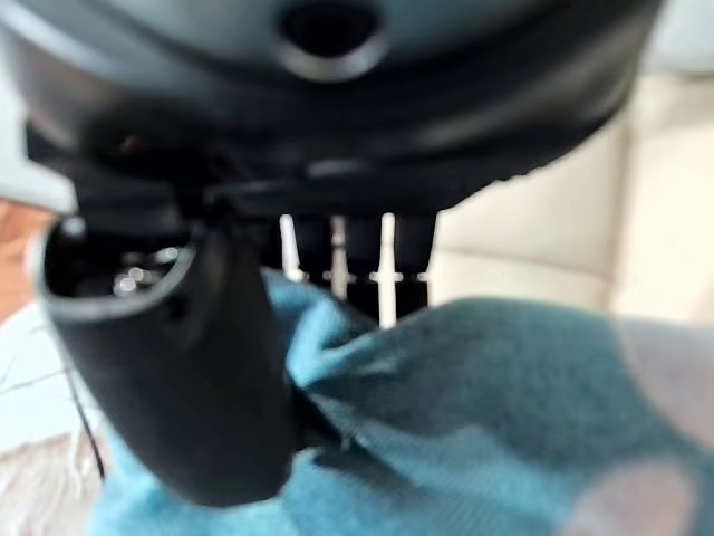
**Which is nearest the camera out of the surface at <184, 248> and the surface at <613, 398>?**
The surface at <184, 248>.

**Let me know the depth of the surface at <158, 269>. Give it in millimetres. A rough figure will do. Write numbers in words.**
Sixty-nine millimetres.

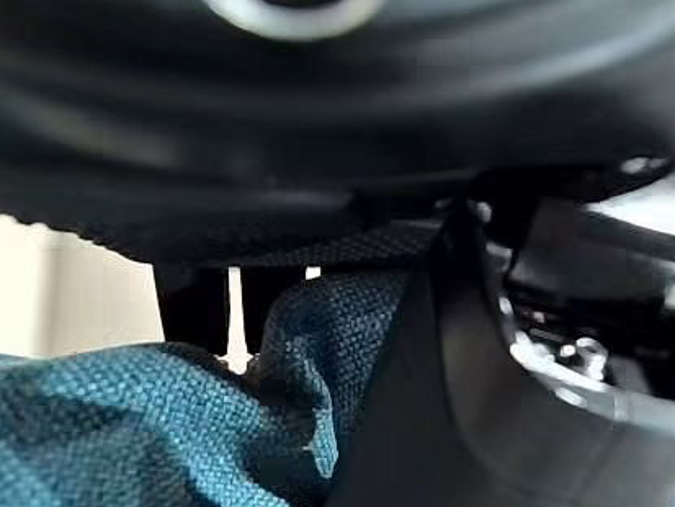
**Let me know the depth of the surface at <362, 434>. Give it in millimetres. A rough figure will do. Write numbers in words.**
Eighty-two millimetres.

